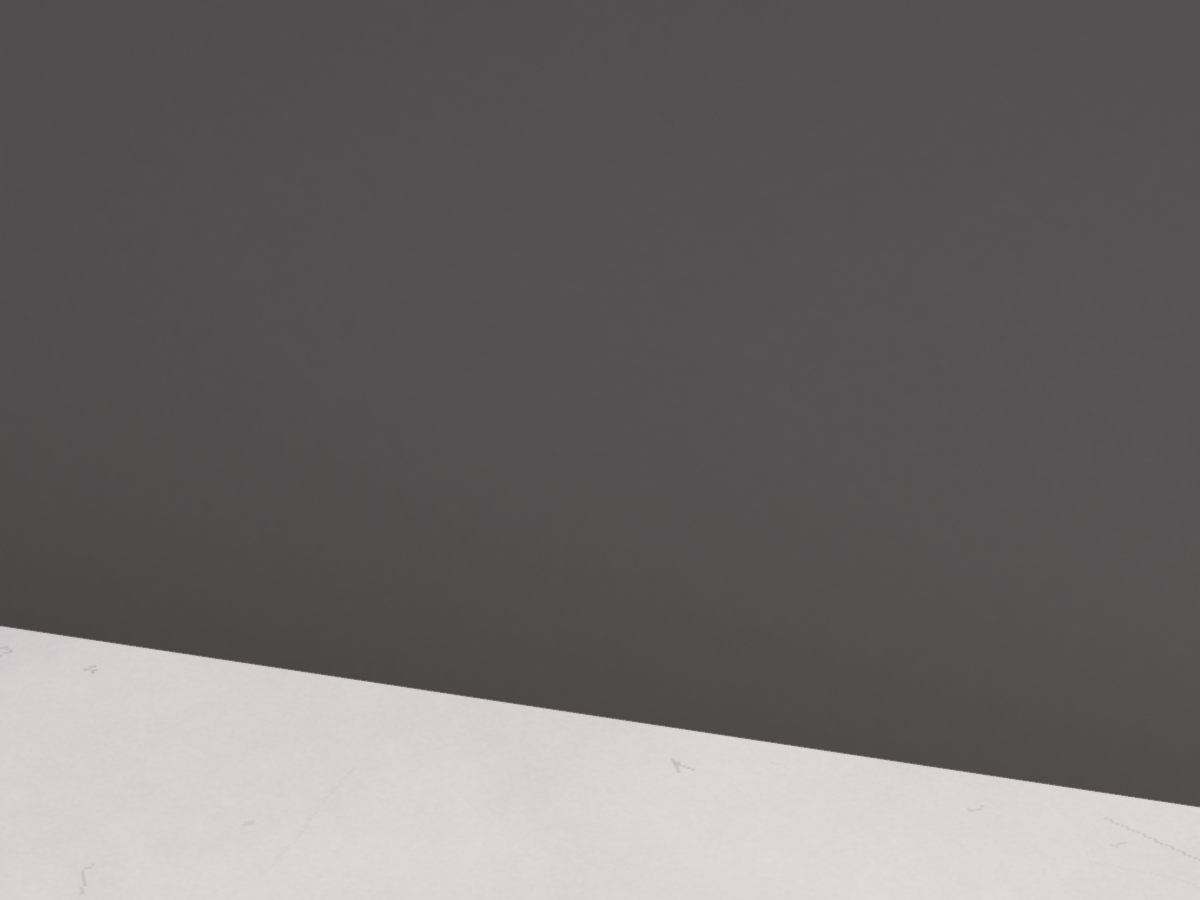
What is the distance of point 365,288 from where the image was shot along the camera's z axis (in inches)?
14.74

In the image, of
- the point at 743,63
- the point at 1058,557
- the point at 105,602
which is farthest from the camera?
the point at 105,602

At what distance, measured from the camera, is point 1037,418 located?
358 millimetres

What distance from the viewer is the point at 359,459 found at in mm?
388

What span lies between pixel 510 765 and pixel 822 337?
73mm

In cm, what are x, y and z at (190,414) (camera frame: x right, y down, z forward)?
(-5.4, -0.5, 39.1)

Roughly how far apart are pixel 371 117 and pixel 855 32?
0.201 ft

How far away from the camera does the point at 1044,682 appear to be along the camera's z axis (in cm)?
37.7

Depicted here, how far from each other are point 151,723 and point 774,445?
0.308 feet

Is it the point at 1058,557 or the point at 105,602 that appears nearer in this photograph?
the point at 1058,557

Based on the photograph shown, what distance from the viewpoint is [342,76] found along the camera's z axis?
36.0 centimetres

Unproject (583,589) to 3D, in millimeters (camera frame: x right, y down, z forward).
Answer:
(-2, 18, 389)

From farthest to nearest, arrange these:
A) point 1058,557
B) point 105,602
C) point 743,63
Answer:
point 105,602 → point 1058,557 → point 743,63

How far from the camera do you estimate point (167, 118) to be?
0.37 metres

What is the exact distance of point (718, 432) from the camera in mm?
371

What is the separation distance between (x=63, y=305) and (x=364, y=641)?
0.06m

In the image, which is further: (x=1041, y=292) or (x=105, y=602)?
(x=105, y=602)

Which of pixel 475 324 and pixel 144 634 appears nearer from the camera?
pixel 475 324

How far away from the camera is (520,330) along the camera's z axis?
37.1 cm

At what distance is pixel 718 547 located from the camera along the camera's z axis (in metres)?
0.38

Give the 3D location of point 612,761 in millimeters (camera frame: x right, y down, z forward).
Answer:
(2, 41, 390)
